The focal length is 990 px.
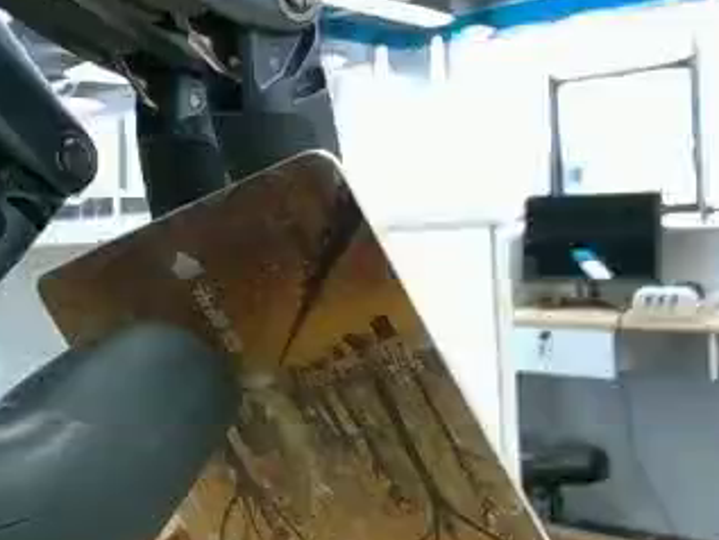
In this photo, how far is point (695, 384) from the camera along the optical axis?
2712 mm

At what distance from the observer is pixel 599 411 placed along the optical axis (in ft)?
9.345

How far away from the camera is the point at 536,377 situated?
2.957m

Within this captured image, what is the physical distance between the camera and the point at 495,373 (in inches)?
24.49

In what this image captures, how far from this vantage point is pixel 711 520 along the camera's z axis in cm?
269.8

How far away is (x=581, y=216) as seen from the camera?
3112 mm
